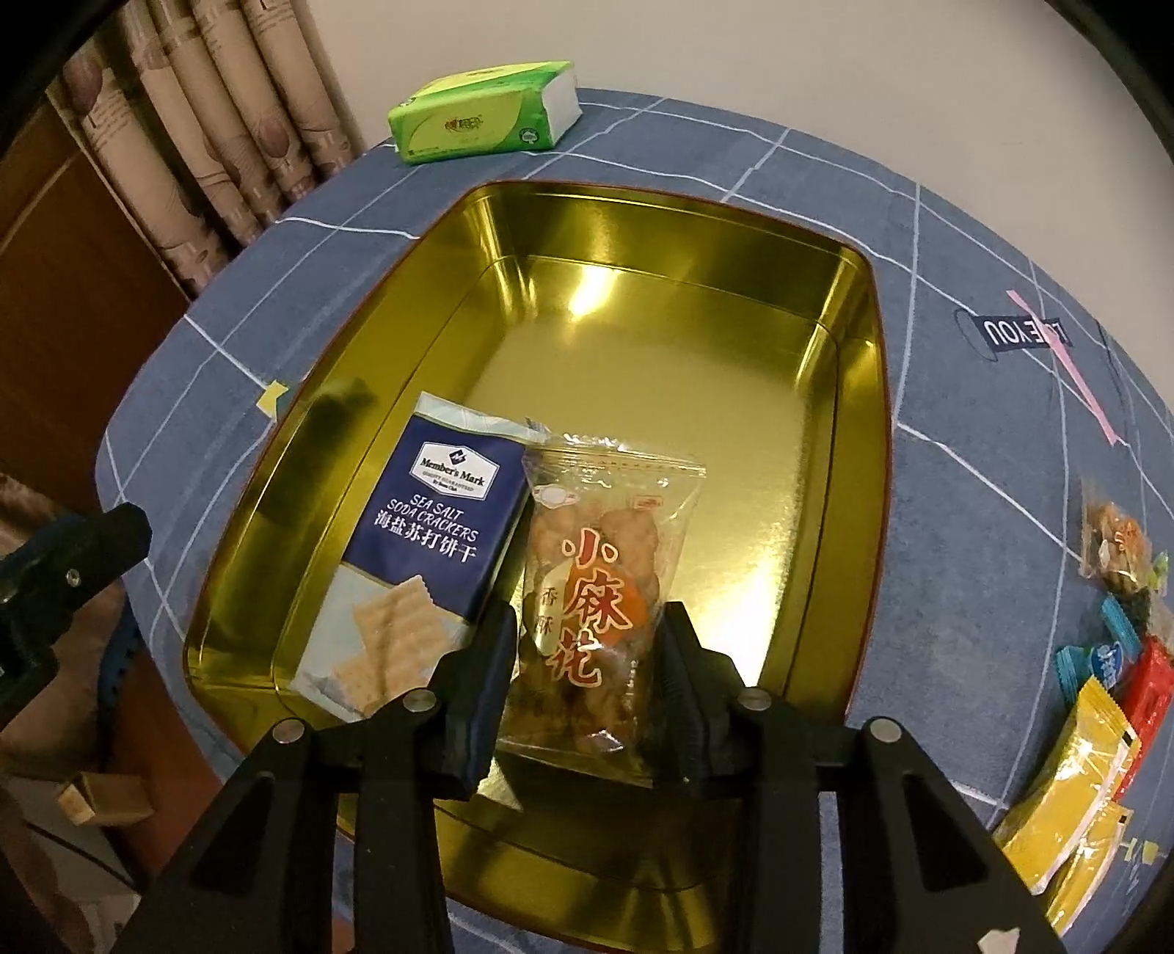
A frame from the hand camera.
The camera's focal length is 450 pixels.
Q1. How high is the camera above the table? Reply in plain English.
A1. The lens's height over the table is 145 mm.

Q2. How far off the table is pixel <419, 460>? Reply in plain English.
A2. Relative to the table, the height of pixel <419, 460> is 19 mm.

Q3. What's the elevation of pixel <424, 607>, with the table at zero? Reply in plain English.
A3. Relative to the table, the height of pixel <424, 607> is 18 mm.

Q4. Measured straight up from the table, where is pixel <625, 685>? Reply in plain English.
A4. Measured up from the table, pixel <625, 685> is at 31 mm.

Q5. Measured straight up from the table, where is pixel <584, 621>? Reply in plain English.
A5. Relative to the table, the height of pixel <584, 621> is 31 mm.

